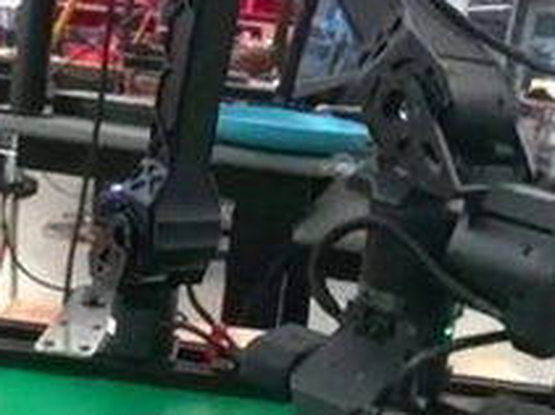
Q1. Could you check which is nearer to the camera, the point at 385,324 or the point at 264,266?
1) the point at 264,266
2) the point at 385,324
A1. 2)

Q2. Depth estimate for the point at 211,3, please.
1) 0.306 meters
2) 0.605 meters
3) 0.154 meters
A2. 2)

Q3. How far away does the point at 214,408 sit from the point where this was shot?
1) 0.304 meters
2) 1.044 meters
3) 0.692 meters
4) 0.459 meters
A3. 3)

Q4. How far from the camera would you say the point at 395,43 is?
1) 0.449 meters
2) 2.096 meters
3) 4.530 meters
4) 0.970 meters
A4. 1)

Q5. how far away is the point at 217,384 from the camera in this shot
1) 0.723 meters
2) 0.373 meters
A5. 1)

